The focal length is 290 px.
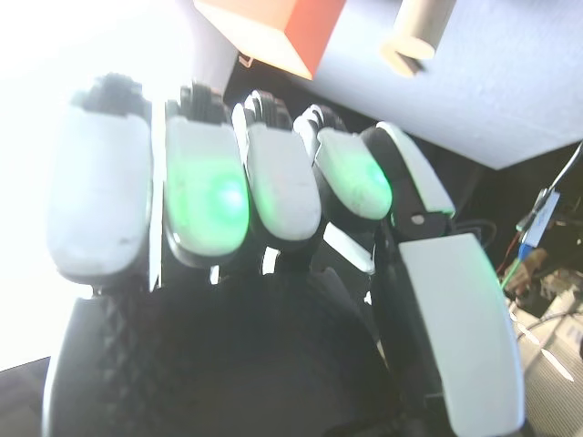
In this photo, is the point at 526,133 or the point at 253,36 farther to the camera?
the point at 526,133

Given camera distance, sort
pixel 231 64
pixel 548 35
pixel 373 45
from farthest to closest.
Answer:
pixel 231 64 > pixel 373 45 > pixel 548 35

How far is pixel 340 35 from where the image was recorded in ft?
1.362

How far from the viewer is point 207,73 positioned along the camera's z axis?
0.564 meters

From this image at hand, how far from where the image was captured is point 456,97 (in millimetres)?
437

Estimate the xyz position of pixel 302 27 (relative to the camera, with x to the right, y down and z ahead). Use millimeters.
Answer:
(9, -195, 267)

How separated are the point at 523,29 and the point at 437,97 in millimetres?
235

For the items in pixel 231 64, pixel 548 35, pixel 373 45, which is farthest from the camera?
pixel 231 64

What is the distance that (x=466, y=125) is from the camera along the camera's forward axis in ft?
1.726

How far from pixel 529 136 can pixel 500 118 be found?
0.059m

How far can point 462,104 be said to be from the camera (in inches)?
17.69

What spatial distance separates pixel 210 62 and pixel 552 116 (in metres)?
0.566

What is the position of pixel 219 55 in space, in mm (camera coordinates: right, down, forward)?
(-145, -354, 563)

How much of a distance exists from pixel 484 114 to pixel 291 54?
1.122ft

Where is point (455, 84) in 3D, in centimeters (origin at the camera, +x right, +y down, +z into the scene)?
(23.1, -21.3, 39.9)

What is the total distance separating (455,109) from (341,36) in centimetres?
23.0

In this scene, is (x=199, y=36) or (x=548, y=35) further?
(x=199, y=36)

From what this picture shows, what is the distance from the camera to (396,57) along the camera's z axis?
1.243 ft

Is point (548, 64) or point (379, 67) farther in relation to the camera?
point (379, 67)

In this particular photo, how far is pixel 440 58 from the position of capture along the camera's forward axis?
0.355m

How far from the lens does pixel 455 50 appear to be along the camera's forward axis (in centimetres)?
32.2

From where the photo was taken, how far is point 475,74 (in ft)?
1.152

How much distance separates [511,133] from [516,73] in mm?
191
